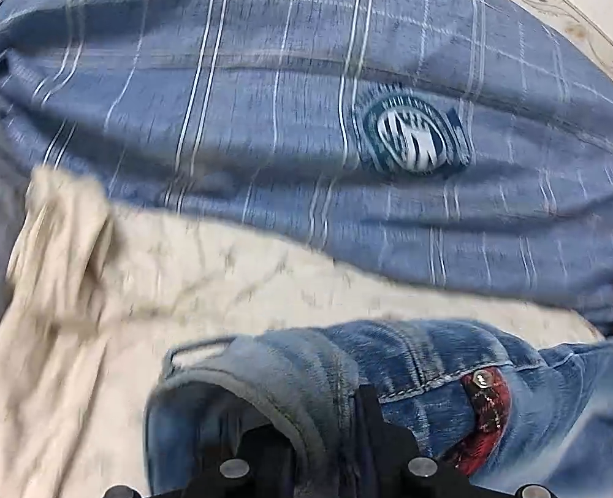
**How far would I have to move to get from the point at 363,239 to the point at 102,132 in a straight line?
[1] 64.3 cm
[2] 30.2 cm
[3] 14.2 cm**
[2] 30.2 cm

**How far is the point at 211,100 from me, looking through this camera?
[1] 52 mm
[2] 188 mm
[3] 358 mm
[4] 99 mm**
[3] 358 mm

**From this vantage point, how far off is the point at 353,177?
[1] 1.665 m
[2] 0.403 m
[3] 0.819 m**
[2] 0.403 m

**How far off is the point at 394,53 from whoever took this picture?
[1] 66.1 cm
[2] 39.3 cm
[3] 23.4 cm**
[2] 39.3 cm

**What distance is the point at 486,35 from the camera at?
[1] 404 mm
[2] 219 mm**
[1] 404 mm

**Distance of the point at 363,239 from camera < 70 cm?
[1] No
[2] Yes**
[2] Yes

